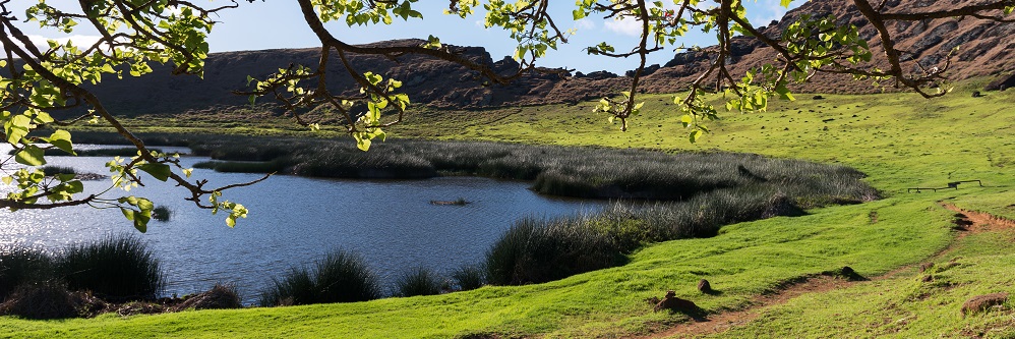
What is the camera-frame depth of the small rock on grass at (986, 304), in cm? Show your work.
Edges: (960, 308), (1008, 295)
Physical span across the view ≈ 41.6 cm
Span in the image = √((1008 − 960)² + (308 − 295)²) = 50 px
Focal length ≈ 670 px
Depth = focal length × physical span ÷ span in the image = 670 × 41.6 ÷ 50 = 557.4 cm
